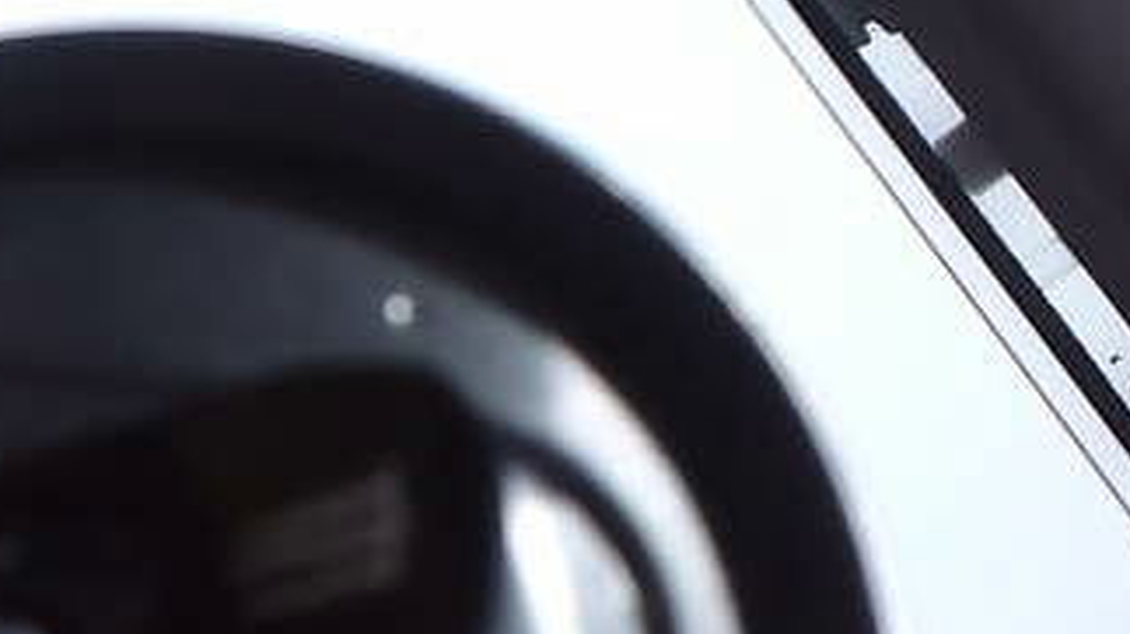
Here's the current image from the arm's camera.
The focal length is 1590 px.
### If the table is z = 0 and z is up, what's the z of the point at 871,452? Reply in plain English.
Its height is 0.0 centimeters.

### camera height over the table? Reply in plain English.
It's 22.8 centimeters up.

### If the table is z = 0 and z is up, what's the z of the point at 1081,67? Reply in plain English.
It's 1.6 centimeters up.

